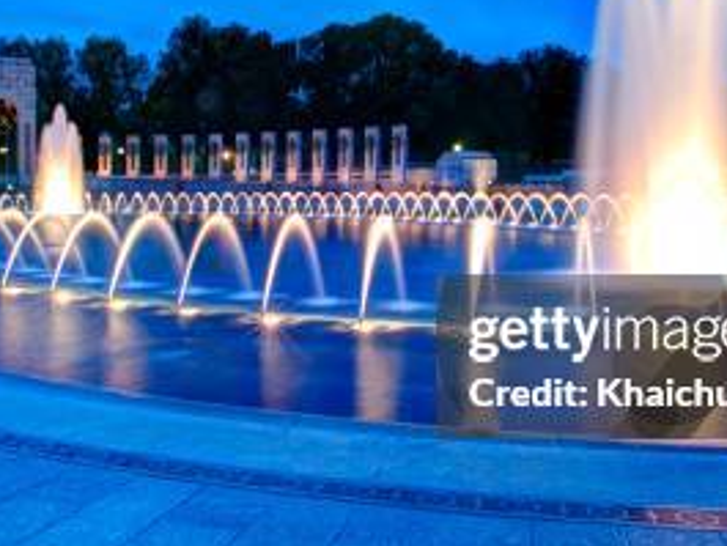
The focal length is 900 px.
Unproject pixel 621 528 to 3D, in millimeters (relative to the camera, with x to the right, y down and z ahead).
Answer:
(1335, 1315, 5049)

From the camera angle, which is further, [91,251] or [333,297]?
[91,251]

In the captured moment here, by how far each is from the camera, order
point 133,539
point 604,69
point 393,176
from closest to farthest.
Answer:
point 133,539 < point 604,69 < point 393,176

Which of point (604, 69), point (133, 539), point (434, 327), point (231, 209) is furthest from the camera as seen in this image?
point (231, 209)

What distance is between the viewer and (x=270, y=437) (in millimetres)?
6409

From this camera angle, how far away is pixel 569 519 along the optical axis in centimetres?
513

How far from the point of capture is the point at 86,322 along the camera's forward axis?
11.9m

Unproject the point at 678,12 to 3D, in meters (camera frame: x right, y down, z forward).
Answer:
(6.05, -5.06, 17.46)

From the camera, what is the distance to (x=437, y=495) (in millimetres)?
5373

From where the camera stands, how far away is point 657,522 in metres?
5.10

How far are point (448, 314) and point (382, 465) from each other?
22.3 ft

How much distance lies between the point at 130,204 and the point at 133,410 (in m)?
44.6

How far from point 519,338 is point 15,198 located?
138ft

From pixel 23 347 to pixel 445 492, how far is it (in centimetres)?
654

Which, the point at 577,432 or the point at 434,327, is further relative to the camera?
the point at 434,327

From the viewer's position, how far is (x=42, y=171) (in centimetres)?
5083

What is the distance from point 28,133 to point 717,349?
6749 cm

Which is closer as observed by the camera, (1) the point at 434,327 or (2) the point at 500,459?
(2) the point at 500,459

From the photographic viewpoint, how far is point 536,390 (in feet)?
28.5

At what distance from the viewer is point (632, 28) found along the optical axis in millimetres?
18157

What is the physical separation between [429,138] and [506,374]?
62300mm

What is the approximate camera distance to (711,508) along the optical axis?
5.27m

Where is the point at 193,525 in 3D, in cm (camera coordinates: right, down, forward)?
(-92, 133, 491)
